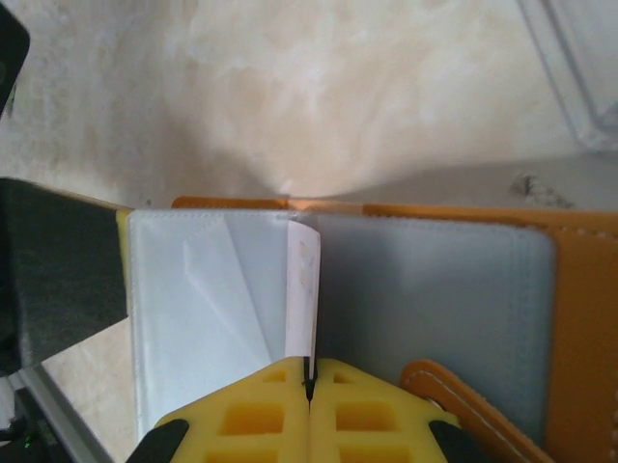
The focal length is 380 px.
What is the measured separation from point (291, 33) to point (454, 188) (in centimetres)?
7.8

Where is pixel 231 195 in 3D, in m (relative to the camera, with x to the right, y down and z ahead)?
(-0.031, -0.016, 0.152)

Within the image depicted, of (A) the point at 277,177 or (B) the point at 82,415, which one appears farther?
(B) the point at 82,415

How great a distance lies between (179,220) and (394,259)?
0.084 meters

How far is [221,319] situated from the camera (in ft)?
0.428

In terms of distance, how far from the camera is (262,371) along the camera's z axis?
0.267 feet

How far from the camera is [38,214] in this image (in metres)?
0.116

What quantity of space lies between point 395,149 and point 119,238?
0.093 m

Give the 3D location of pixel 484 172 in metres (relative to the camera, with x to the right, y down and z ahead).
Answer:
(0.041, -0.015, 0.088)

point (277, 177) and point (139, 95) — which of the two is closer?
point (277, 177)

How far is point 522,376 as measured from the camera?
0.064 metres

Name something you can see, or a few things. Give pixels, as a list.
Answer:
- thin pale card [302, 289]

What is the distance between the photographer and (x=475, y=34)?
0.289 ft

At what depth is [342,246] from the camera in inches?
3.89

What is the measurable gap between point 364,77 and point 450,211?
0.049m

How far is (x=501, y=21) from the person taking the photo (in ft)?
0.277

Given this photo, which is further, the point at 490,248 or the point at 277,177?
the point at 277,177

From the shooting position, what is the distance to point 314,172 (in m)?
0.123
